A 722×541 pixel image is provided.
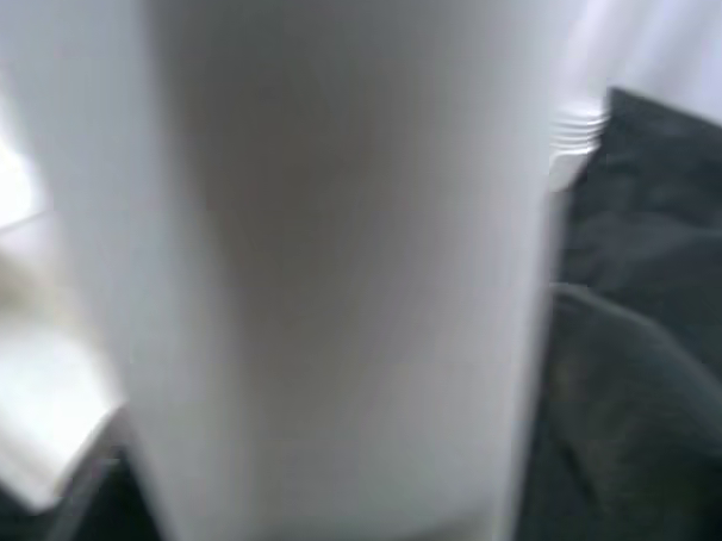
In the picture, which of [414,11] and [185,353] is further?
[185,353]

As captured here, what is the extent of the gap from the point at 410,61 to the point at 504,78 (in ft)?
0.060

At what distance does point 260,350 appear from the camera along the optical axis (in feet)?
0.199

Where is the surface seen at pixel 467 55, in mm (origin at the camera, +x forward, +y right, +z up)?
(49, 11, 22)

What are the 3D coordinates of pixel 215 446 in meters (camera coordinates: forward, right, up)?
(0.069, -0.021, -0.025)

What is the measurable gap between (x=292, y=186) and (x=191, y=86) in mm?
13

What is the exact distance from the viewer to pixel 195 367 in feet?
0.226

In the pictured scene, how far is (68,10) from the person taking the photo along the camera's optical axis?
2.62 inches

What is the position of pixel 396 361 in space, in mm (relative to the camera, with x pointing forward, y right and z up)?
(57, 4, -11)

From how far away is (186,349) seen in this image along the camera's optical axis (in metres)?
0.069

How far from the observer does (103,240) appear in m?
0.091

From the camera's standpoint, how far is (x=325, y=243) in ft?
0.173

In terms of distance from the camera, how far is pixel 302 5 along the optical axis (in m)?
0.047

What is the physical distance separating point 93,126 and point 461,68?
5.0 cm

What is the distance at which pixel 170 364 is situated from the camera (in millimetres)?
72

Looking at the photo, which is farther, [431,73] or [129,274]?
[129,274]

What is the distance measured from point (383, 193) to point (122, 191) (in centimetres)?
3.6

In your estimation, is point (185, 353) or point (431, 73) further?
point (185, 353)

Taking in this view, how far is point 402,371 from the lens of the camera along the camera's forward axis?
57mm

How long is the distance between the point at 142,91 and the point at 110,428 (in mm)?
53
